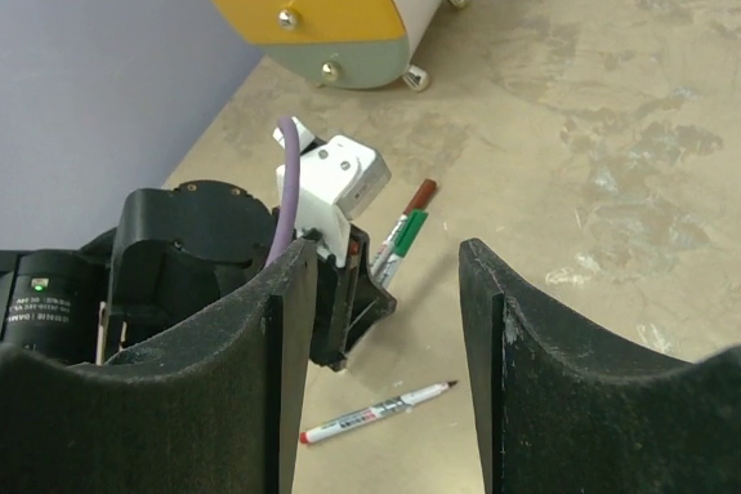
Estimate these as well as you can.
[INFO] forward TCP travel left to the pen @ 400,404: 55mm.
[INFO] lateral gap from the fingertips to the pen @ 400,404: Right: 7mm.
